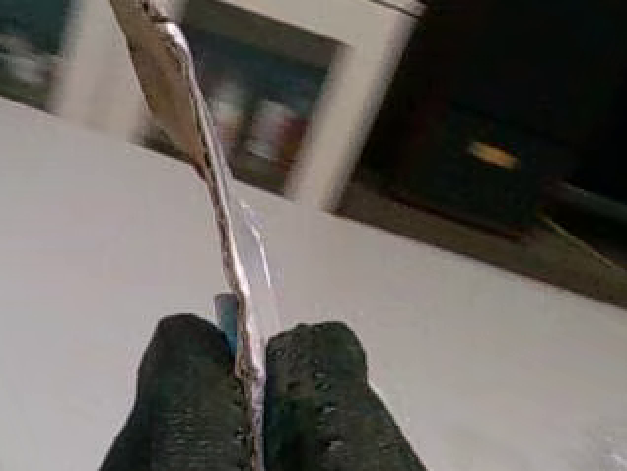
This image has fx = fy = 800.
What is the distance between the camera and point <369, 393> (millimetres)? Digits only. 81
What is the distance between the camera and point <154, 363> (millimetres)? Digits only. 82
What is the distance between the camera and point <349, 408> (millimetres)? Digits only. 76
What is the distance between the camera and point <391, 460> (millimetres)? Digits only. 71
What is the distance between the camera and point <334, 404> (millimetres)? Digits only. 76
